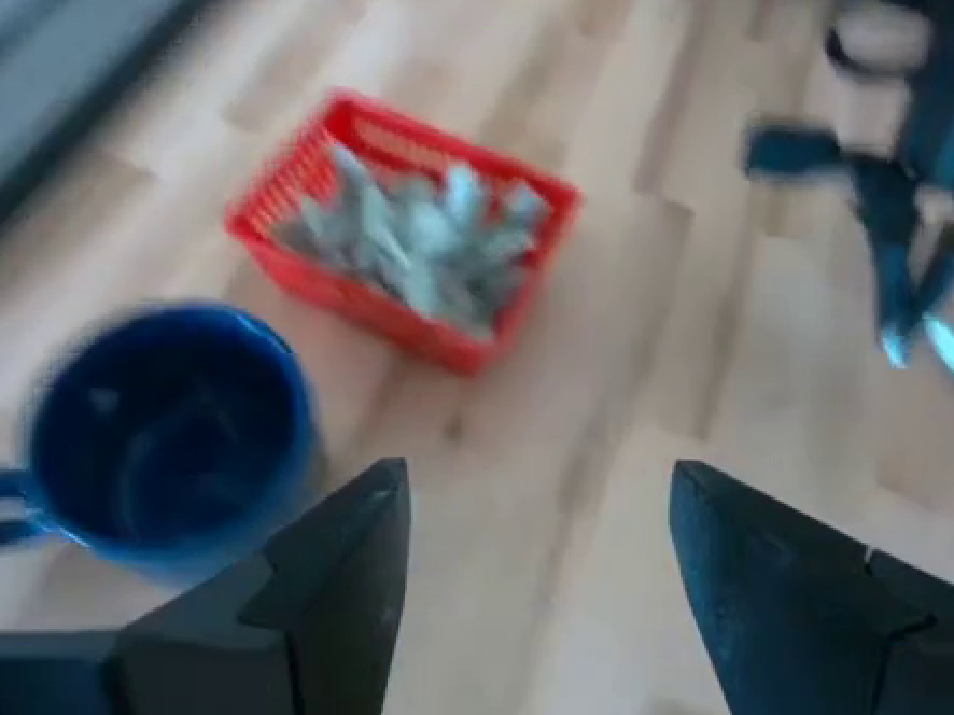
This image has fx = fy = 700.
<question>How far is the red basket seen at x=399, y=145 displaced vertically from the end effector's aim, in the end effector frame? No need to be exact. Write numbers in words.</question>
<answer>up: four centimetres</answer>
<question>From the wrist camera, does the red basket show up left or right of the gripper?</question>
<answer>left</answer>
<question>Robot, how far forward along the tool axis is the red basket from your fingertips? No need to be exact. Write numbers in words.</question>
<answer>thirty-two centimetres</answer>
